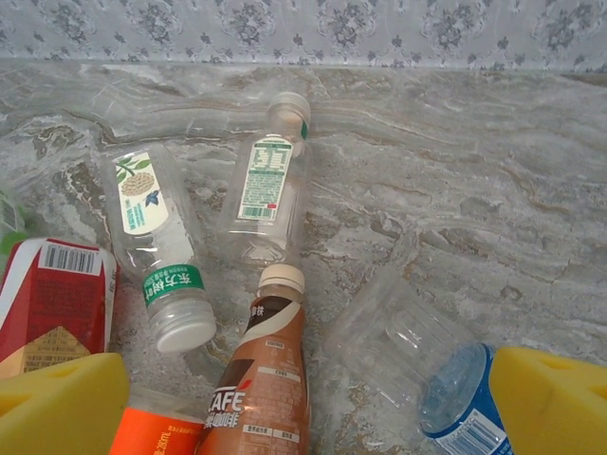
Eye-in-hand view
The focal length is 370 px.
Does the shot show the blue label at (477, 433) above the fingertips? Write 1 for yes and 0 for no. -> 0.
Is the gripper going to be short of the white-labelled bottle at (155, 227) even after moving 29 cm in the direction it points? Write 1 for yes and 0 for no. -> 0
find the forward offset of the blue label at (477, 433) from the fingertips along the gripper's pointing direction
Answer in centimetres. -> 4.5 cm forward.
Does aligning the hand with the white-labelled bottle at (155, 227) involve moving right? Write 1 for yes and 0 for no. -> 0
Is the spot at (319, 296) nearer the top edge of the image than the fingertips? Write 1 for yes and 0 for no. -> 1.
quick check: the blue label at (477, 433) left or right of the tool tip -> Right!
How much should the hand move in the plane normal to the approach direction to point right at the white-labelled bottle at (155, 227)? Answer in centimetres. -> 10.3 cm left, 3.5 cm down.
